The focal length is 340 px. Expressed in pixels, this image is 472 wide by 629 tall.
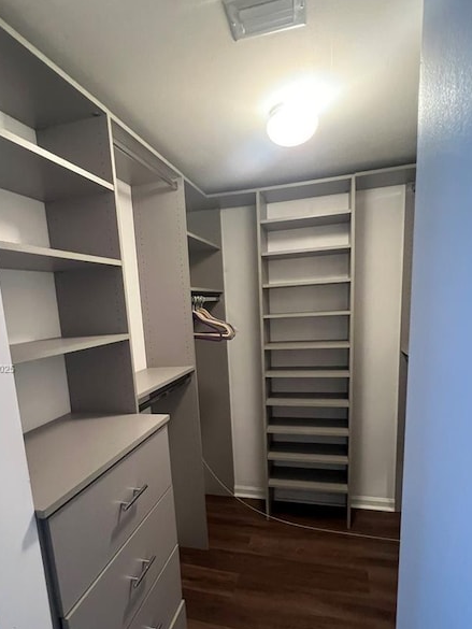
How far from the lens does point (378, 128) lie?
72.2 inches

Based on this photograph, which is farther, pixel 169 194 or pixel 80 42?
pixel 169 194

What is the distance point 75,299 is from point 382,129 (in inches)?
64.8

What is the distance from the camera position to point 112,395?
1389 millimetres

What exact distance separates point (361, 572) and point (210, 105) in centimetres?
250

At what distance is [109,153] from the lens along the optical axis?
138 cm

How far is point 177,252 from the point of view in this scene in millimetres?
1996

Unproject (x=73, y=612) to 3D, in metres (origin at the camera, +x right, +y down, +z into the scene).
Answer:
(-0.41, 0.76, 0.73)

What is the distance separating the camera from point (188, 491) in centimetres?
201

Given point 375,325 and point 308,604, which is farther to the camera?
point 375,325

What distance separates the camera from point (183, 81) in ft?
4.53

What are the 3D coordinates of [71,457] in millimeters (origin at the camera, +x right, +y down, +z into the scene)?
(-501, 437, 945)

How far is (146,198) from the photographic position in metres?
2.05

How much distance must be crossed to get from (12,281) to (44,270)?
0.14 metres

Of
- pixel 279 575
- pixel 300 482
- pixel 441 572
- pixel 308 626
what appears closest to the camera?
pixel 441 572

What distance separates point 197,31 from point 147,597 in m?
1.84

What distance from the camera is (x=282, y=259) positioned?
261 cm

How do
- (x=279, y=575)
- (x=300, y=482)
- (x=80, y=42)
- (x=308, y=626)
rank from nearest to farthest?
(x=80, y=42)
(x=308, y=626)
(x=279, y=575)
(x=300, y=482)

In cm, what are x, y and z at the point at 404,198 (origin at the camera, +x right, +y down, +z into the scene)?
(108, -71, 242)

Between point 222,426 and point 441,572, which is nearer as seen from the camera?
point 441,572

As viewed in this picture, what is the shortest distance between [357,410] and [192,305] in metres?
1.44

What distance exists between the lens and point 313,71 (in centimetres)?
140

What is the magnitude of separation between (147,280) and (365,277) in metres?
1.49
